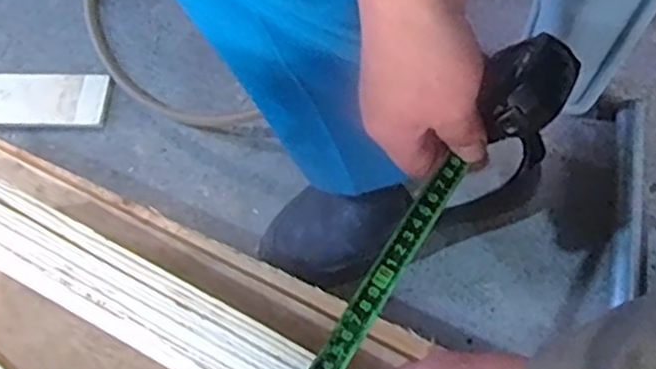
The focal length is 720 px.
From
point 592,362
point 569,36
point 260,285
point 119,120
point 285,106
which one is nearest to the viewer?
point 592,362

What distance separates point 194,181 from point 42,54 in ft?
0.815

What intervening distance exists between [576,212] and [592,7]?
0.193 metres

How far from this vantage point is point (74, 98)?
0.781 m

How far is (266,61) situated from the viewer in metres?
0.525

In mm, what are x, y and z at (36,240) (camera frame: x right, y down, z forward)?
(-177, 34, 444)

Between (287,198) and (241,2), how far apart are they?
9.90 inches

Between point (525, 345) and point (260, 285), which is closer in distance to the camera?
point (260, 285)

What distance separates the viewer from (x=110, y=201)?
54.0cm

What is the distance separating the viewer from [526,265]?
66.0 cm

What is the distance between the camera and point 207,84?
0.777m

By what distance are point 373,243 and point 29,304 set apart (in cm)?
27.3

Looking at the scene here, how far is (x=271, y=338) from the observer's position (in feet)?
1.334

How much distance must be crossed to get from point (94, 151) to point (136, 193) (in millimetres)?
74

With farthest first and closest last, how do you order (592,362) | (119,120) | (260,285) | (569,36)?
1. (119,120)
2. (569,36)
3. (260,285)
4. (592,362)

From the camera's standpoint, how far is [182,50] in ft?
2.646

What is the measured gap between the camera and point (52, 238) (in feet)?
1.459

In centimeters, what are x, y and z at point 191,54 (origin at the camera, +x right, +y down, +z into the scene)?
(-15.1, -14.4, 80.1)

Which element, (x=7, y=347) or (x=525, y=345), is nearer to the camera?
(x=7, y=347)

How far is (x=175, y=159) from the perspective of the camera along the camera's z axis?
0.745m

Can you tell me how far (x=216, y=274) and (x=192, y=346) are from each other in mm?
92

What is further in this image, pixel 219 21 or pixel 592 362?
pixel 219 21

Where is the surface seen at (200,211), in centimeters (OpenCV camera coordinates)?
(-12.6, 2.7, 71.5)
